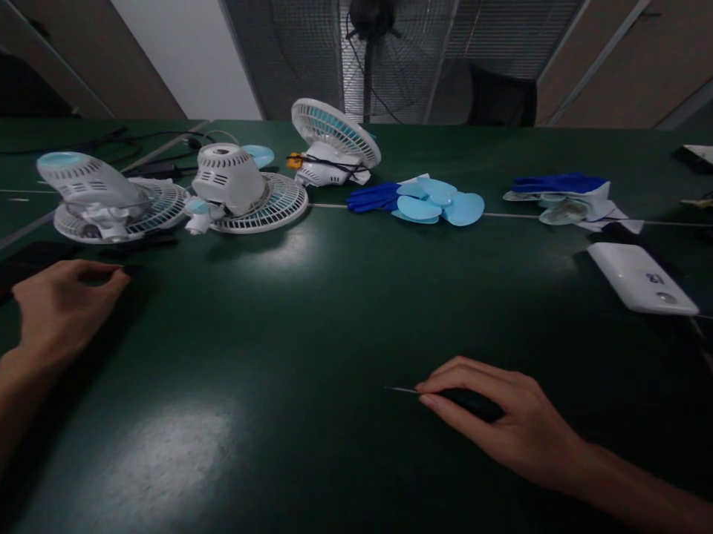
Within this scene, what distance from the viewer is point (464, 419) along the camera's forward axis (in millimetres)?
204

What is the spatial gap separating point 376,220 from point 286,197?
0.614 feet

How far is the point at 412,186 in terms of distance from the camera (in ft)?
1.617

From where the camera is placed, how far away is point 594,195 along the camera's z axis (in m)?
0.432

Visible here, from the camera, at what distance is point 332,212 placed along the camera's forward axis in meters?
0.474

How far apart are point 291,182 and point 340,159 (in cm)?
12.2

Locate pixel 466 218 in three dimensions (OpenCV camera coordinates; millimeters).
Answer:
(207, -123, 435)

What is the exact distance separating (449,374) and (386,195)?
425mm

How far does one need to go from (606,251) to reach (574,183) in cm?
21.2

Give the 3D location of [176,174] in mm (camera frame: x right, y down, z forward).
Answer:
(-455, -309, 558)

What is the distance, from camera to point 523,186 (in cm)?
49.5

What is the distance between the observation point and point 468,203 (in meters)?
0.447

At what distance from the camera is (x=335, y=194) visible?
1.658ft

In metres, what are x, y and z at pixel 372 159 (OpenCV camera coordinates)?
(0.034, -0.314, 0.489)

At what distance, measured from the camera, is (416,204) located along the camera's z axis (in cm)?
44.1

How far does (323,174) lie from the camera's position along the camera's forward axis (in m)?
0.485

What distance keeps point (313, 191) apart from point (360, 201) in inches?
5.02
